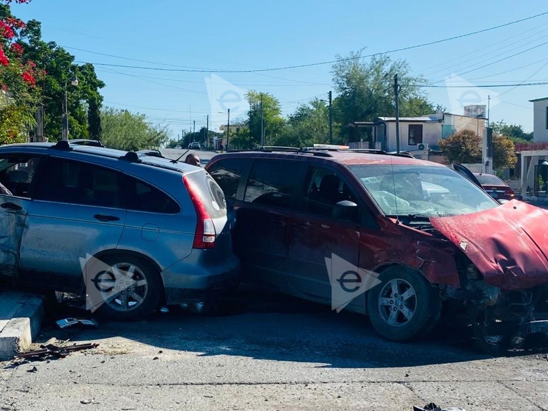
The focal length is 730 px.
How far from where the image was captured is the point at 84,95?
5405 centimetres

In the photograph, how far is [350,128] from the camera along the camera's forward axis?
68.8m

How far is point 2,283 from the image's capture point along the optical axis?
7.99 metres

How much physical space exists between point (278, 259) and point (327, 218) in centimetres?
80

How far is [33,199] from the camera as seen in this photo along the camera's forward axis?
295 inches

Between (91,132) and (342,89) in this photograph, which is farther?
(342,89)

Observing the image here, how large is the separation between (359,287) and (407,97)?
7093 cm

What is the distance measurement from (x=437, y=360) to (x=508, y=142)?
54989mm

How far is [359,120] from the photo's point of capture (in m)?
72.8

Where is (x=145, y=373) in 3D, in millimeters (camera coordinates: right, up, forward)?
(-1026, -1344, 5790)

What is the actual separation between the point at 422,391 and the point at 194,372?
1.79 m

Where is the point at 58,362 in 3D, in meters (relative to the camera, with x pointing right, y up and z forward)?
(-1.79, -1.31, 5.98)

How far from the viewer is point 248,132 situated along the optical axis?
227 ft

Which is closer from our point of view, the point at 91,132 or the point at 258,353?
the point at 258,353

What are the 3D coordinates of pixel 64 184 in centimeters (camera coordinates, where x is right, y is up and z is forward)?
(-220, 22, 754)

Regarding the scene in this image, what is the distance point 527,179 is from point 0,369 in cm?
4809

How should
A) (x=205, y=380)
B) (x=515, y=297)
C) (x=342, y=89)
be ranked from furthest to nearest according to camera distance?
(x=342, y=89) → (x=515, y=297) → (x=205, y=380)

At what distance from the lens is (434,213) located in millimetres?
7516

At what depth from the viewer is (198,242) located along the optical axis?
7.29 m

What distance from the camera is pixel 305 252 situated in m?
7.86

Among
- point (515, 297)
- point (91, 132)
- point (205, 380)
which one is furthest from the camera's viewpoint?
point (91, 132)

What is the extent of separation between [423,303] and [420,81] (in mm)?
71875

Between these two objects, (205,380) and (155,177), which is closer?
(205,380)
